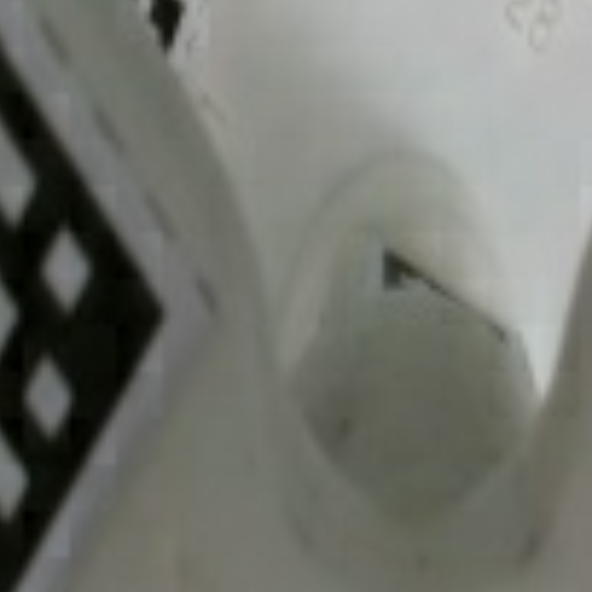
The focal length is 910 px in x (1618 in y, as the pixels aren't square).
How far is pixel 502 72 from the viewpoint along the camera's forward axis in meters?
0.165

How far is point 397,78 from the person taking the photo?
0.167 metres

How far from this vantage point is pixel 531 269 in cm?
17.0

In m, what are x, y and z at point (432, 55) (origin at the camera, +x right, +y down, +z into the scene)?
(0.025, -0.025, 0.166)

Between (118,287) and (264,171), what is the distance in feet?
0.361

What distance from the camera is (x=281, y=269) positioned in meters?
0.173

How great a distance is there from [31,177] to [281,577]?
2.3 centimetres

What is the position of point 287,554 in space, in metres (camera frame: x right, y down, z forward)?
(-0.001, 0.011, 0.066)

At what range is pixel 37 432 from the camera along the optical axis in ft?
0.211

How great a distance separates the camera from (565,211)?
168mm

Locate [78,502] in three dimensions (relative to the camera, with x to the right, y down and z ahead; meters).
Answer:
(-0.015, 0.008, 0.065)

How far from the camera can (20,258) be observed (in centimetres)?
6.2

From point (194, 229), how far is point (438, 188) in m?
0.108

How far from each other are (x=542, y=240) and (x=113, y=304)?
12.1 centimetres

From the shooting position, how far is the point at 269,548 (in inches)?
2.61

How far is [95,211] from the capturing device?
6.1 centimetres
